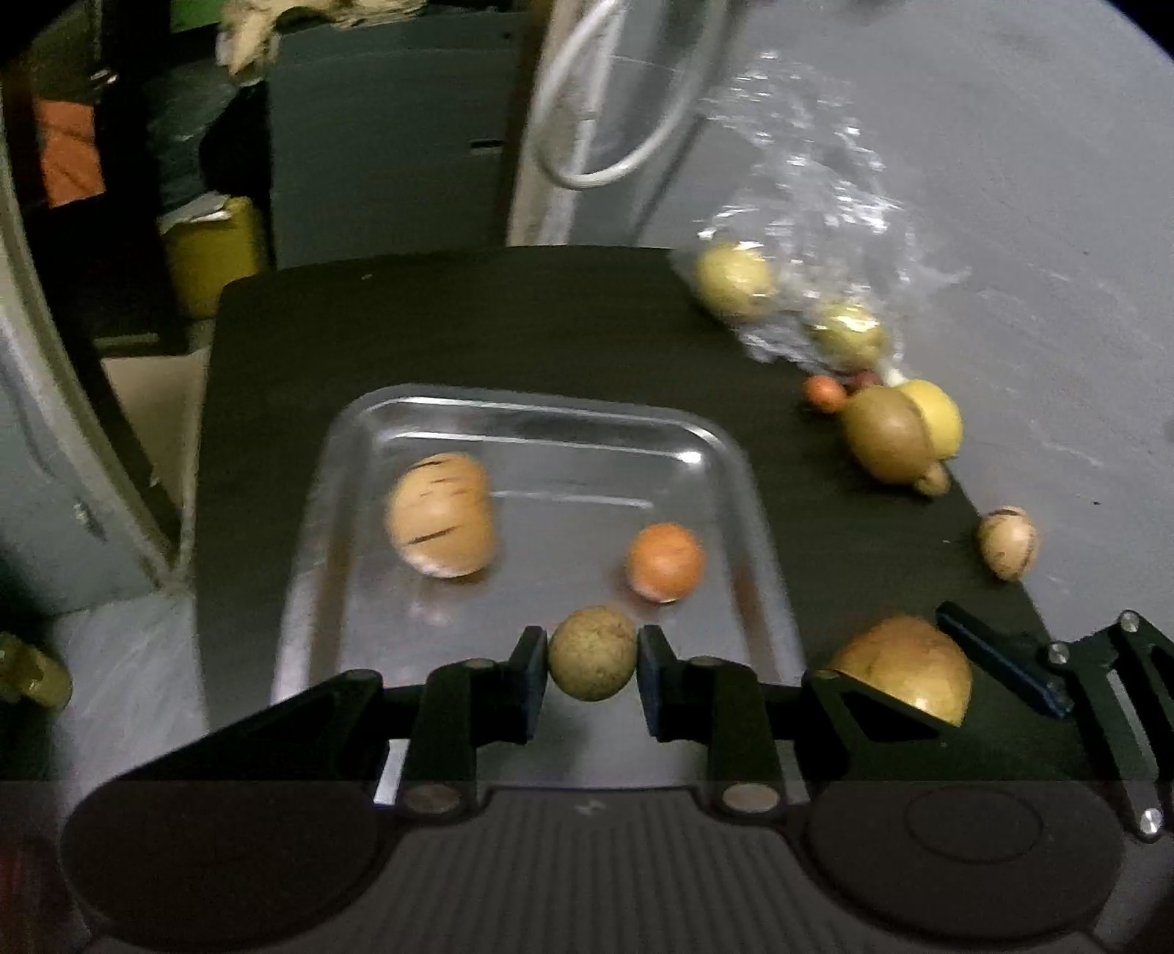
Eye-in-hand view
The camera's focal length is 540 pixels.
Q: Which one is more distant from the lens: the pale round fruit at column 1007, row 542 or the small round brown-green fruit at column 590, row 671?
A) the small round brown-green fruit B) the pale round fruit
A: B) the pale round fruit
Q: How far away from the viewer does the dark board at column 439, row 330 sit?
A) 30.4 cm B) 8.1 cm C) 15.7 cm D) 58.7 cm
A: A) 30.4 cm
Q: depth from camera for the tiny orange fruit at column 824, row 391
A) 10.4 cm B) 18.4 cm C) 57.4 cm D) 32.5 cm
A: D) 32.5 cm
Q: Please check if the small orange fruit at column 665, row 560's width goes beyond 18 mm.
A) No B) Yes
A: B) Yes
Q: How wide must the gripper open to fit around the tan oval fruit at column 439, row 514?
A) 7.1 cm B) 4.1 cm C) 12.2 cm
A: B) 4.1 cm
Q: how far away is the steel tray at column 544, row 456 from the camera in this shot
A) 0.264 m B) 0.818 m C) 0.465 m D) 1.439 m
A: A) 0.264 m
